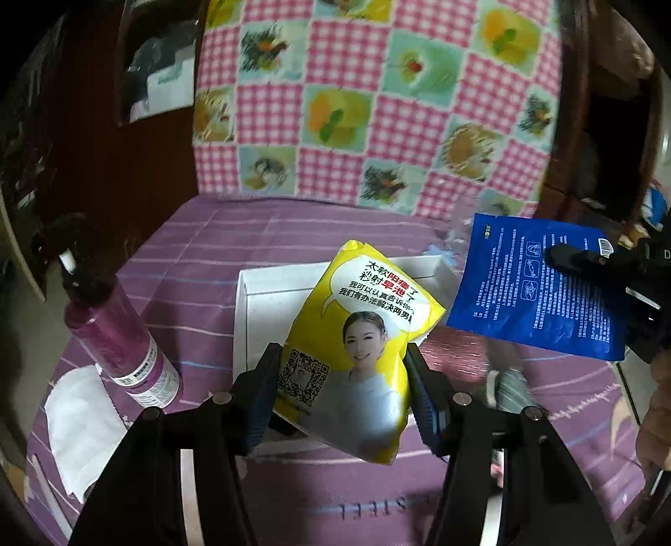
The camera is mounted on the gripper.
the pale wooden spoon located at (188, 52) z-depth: Not in frame.
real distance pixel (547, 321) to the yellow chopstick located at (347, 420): No yellow chopstick visible.
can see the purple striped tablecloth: True.
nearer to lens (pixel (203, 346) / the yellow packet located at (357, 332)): The yellow packet located at (357, 332).
